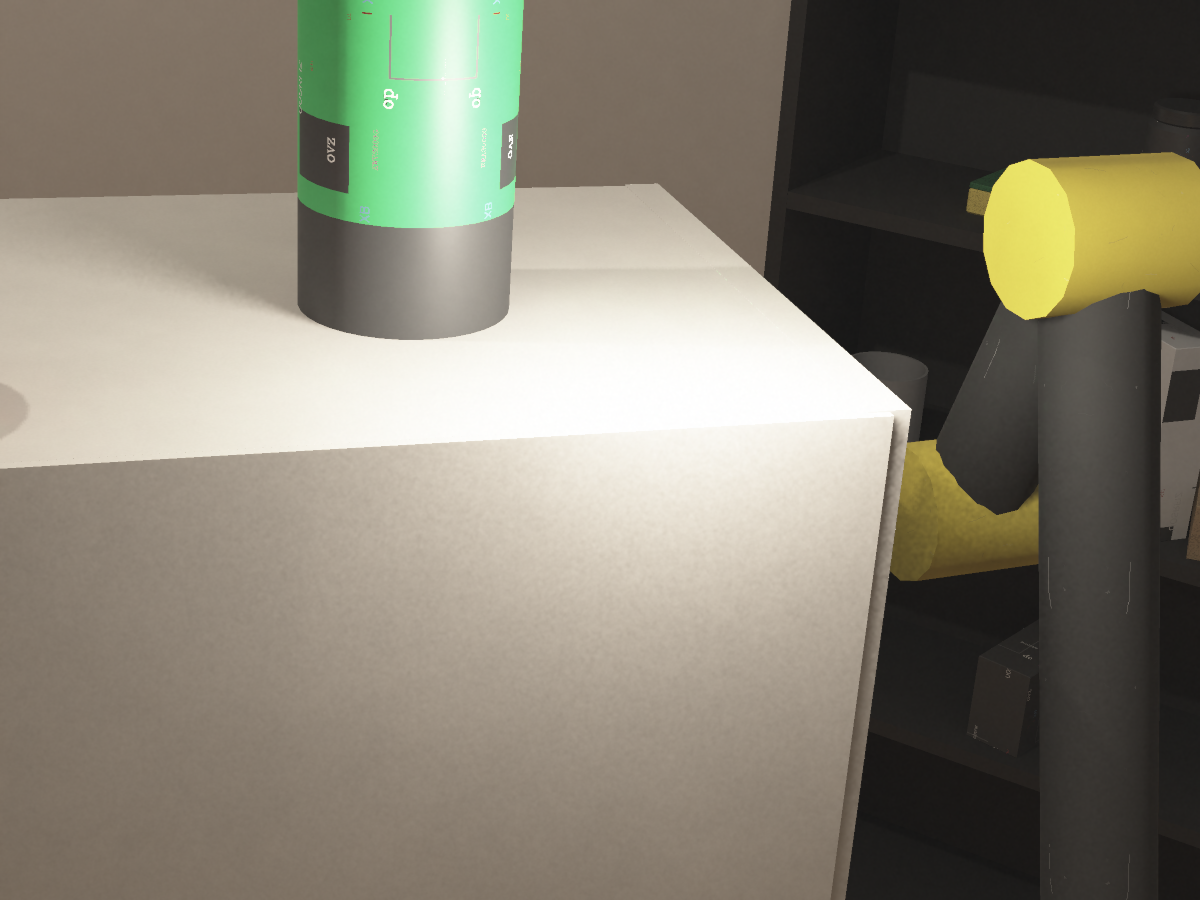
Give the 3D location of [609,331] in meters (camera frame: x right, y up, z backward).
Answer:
(0.003, 0.042, -0.691)

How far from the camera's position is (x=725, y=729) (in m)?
0.665

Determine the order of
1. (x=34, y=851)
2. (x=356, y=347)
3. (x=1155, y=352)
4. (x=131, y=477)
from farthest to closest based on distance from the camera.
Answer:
(x=1155, y=352) > (x=356, y=347) > (x=34, y=851) > (x=131, y=477)

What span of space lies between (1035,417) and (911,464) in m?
0.064

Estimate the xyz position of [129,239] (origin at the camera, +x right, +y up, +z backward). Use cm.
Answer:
(-18.1, 8.1, -75.3)

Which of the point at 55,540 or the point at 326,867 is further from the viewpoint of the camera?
the point at 326,867

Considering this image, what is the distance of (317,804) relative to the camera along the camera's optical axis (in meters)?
0.630

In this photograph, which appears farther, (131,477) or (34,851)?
(34,851)

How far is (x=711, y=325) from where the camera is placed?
2.310ft

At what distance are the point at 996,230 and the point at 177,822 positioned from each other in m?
0.374

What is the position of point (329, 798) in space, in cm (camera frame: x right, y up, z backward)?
(-8.7, -11.2, -63.1)

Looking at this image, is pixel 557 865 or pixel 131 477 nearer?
pixel 131 477

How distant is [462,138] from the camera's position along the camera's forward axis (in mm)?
649

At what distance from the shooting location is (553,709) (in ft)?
2.106

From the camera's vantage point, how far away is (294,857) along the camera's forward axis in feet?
2.086

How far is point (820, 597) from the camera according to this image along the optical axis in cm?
65.5

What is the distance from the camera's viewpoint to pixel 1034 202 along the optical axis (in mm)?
726

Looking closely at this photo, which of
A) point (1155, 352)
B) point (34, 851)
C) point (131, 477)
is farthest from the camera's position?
point (1155, 352)

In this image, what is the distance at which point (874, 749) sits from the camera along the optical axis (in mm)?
2486

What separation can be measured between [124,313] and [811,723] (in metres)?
0.277

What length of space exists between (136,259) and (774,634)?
0.278 m

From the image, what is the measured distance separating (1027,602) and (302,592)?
5.950 ft

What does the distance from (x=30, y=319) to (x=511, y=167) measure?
17.2 centimetres
